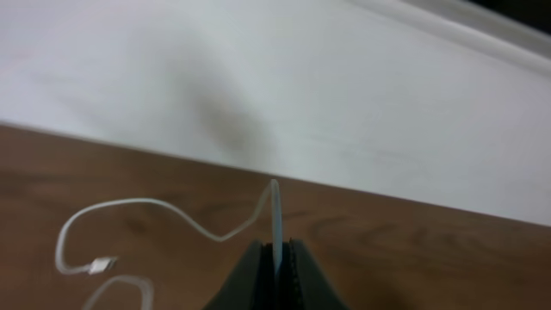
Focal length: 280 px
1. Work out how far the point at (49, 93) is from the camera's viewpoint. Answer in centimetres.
39.2 centimetres
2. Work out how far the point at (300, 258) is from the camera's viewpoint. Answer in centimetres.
7.7 centimetres
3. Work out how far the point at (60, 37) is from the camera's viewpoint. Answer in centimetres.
31.9 centimetres
